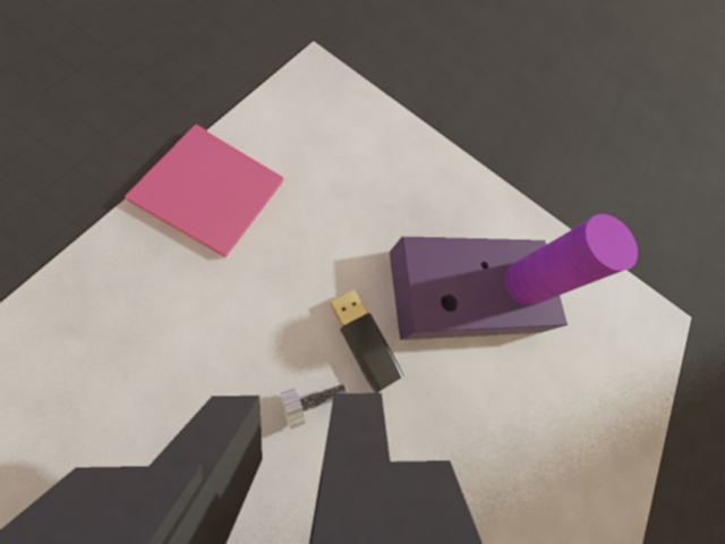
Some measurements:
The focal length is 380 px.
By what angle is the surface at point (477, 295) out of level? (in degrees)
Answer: 0
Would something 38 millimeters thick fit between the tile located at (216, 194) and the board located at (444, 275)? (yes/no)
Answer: Yes.
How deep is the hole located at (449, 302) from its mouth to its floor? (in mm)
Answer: 11
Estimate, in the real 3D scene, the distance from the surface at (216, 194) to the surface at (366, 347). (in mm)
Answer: 94
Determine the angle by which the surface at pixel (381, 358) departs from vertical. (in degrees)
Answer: 90
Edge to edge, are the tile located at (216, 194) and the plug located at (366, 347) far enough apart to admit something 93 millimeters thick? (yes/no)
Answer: No.
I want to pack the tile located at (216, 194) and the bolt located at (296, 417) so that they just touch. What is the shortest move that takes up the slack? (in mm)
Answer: 62
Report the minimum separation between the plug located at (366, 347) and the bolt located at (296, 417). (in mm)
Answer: 10
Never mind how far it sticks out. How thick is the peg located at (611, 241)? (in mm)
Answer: 22
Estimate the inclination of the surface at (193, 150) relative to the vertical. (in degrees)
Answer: 90
